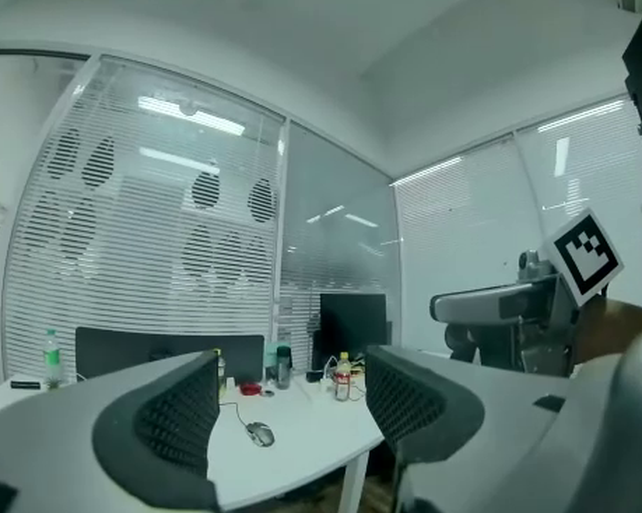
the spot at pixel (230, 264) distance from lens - 96cm
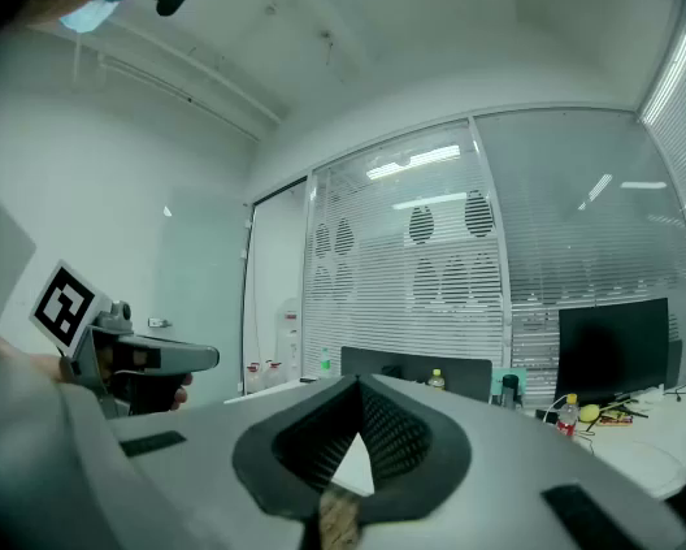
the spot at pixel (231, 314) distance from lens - 182cm
